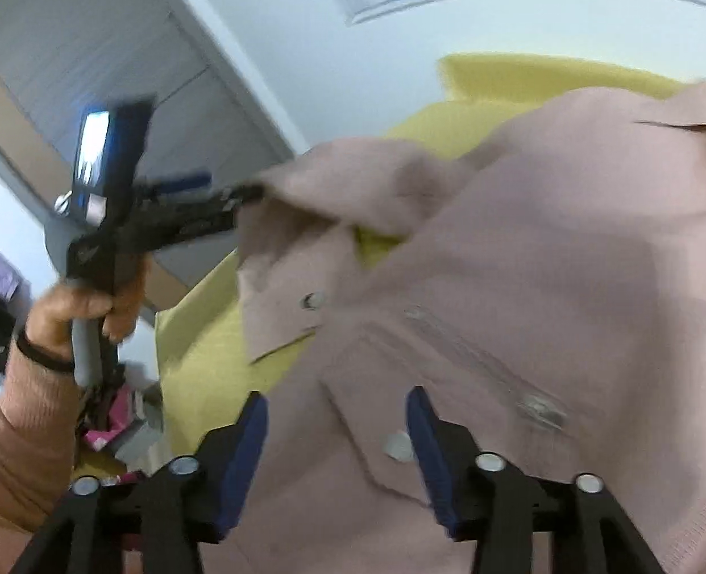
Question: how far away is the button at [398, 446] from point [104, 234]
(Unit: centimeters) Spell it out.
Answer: Twenty-three centimetres

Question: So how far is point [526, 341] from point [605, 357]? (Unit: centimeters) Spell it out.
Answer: Six centimetres

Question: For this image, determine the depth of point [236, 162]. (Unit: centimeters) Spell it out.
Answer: One hundred twenty-seven centimetres

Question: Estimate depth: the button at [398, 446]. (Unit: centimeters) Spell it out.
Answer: Twenty centimetres

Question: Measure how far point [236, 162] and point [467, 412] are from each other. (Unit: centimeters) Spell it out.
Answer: One hundred thirty-three centimetres

